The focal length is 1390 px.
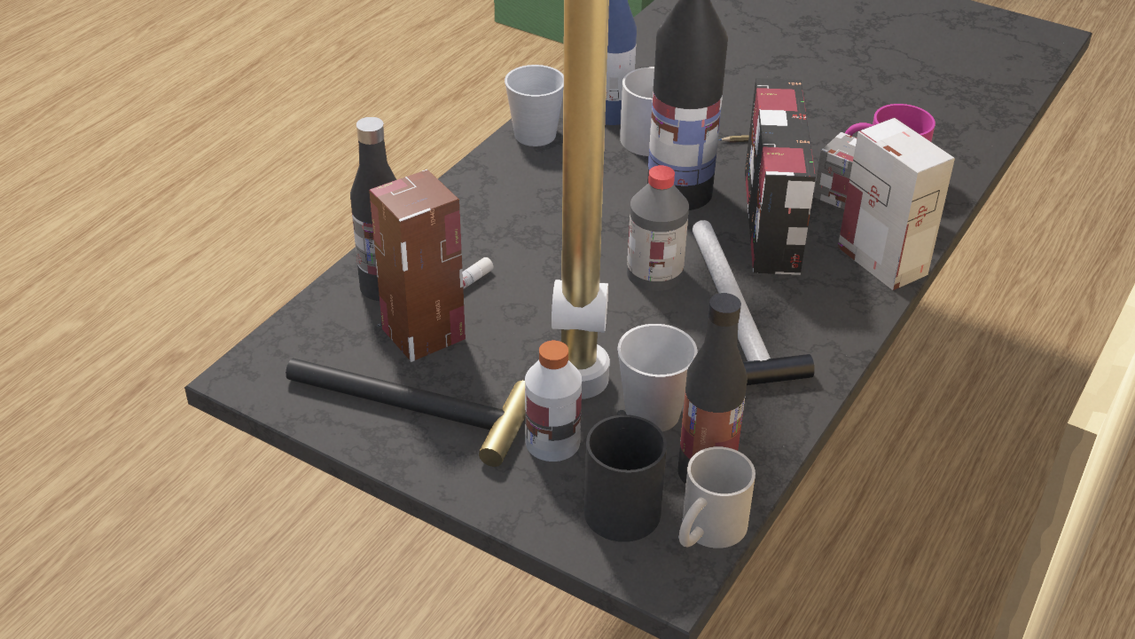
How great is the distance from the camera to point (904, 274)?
66.93 inches

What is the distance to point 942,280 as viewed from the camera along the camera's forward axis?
9.215ft

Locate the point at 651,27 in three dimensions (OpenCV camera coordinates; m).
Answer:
(0.133, -0.463, 2.204)

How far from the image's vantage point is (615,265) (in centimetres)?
173.6

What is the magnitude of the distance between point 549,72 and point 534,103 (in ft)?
0.246

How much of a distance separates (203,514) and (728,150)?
106.4cm

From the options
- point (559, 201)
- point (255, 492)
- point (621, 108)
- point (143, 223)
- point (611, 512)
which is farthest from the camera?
point (143, 223)

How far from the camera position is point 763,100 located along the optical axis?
175.8cm

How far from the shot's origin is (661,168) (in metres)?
1.636

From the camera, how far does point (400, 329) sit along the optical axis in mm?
1585

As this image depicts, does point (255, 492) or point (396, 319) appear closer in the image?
point (396, 319)

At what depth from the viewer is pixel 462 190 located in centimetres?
185.5

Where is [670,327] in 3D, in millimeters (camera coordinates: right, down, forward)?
(112, 9, 1502)

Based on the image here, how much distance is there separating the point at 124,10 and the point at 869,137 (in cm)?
255.5

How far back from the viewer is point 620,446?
55.68 inches

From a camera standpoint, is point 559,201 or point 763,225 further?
point 559,201

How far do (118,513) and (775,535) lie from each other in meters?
1.087
